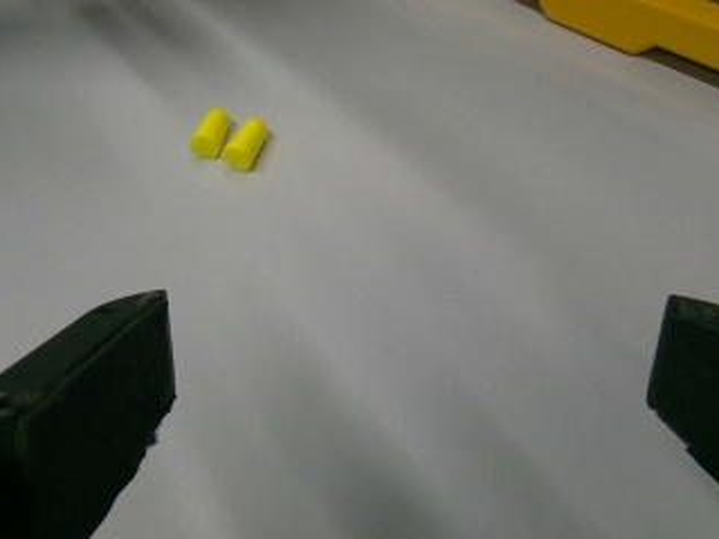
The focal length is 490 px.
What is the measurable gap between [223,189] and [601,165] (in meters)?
0.149

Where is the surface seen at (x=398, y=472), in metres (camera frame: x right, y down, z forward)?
(0.010, 0.054, 0.129)

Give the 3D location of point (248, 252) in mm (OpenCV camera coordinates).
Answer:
(-41, -6, 180)

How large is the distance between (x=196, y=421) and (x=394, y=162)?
12.1 centimetres

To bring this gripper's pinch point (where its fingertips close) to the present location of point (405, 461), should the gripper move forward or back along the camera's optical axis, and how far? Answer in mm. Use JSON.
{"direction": "forward", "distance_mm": 19}

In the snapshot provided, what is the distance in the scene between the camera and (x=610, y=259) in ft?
0.524

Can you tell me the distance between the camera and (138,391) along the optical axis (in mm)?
76

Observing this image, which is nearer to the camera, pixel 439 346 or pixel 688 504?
pixel 688 504

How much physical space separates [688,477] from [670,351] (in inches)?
2.59

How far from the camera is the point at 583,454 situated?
12.6 cm

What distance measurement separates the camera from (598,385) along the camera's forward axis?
0.136 m

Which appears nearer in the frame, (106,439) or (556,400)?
(106,439)

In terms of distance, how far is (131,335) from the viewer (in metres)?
0.074

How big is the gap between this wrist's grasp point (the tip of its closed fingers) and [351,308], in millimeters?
50

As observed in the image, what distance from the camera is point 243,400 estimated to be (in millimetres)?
146

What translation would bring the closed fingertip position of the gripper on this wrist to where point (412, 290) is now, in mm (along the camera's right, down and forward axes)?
(8, 1, 50)

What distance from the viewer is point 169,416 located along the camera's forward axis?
0.146 meters

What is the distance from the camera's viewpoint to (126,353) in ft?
0.239

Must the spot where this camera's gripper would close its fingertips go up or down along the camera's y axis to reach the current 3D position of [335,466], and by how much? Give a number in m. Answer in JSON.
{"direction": "down", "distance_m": 0.047}

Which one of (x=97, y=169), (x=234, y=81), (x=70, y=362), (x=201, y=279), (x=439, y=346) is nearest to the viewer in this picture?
(x=70, y=362)

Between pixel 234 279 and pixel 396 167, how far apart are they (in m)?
0.078

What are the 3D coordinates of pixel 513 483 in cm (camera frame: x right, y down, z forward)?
(3.9, 5.5, 12.4)

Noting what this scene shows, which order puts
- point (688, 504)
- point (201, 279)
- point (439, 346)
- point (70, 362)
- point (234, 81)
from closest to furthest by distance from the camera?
point (70, 362) < point (688, 504) < point (439, 346) < point (201, 279) < point (234, 81)

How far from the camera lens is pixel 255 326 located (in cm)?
16.1

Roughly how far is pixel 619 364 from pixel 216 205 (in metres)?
0.153

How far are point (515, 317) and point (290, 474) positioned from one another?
8.1cm

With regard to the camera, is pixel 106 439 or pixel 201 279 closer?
pixel 106 439
